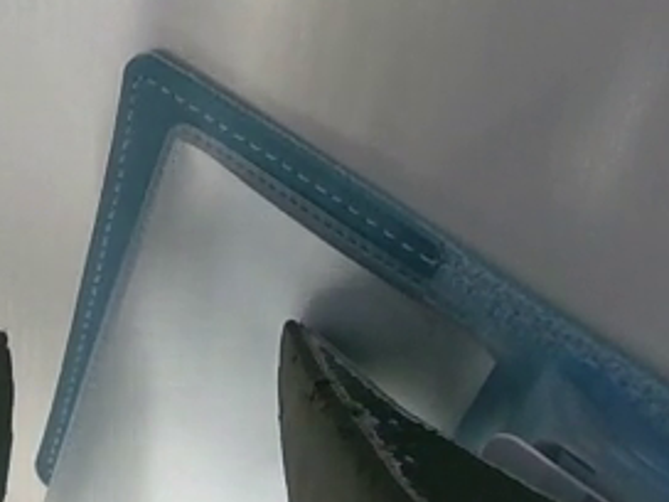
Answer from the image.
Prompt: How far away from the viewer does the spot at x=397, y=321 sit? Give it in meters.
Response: Around 0.142 meters

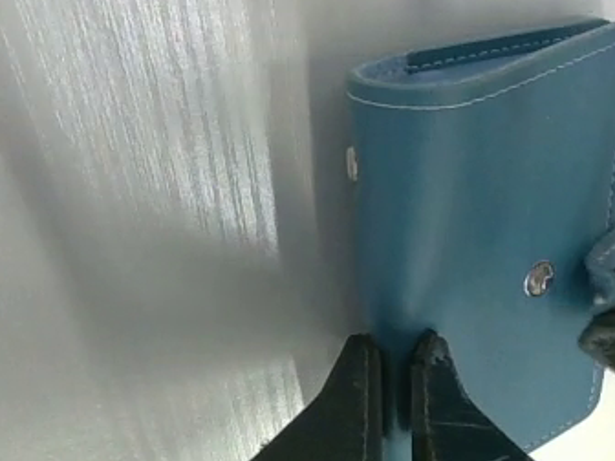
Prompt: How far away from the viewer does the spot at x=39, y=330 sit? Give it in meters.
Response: Around 0.119 meters

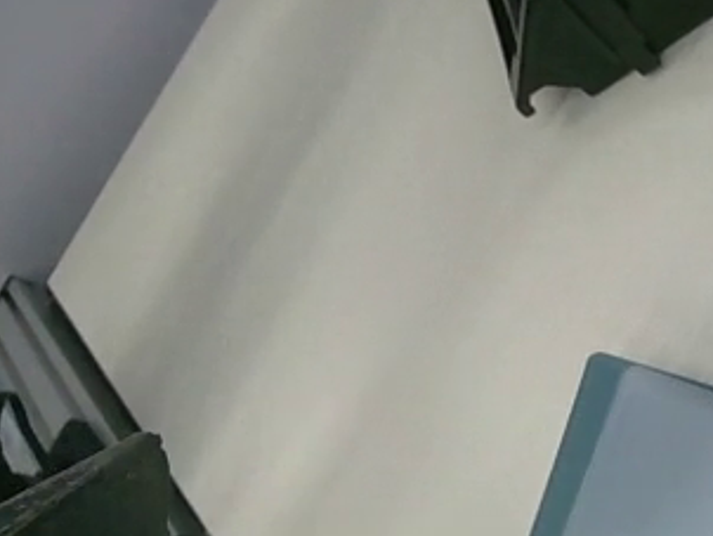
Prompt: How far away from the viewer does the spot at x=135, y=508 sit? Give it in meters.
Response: Around 0.134 meters

